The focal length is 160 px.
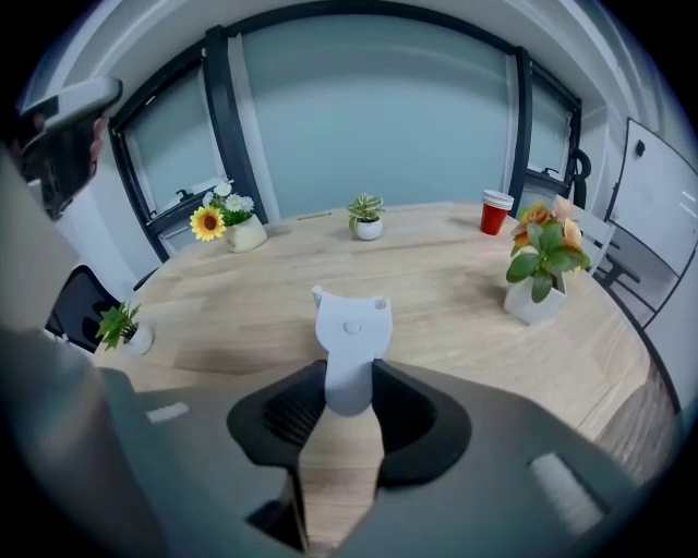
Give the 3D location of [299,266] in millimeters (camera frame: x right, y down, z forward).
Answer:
(-95, -24, 306)

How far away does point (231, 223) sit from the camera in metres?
0.341

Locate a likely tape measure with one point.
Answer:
(351, 328)

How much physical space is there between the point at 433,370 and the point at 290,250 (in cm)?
35.1

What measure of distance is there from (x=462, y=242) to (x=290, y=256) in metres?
0.379

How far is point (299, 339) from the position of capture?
18.7 centimetres

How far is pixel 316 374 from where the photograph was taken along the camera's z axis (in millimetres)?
91

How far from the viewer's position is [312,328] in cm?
19.7

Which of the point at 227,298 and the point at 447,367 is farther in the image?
the point at 227,298

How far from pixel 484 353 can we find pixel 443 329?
5.5 cm

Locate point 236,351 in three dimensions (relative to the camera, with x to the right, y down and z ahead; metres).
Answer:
(-0.145, 0.093, 0.177)

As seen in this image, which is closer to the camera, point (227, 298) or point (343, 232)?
point (227, 298)

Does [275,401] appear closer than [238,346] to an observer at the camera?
Yes

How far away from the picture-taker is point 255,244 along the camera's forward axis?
0.399 meters

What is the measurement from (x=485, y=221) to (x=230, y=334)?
56.6 cm

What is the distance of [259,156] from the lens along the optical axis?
2.168 feet

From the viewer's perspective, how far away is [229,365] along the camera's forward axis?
0.161 metres

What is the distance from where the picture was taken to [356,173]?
2.557 feet
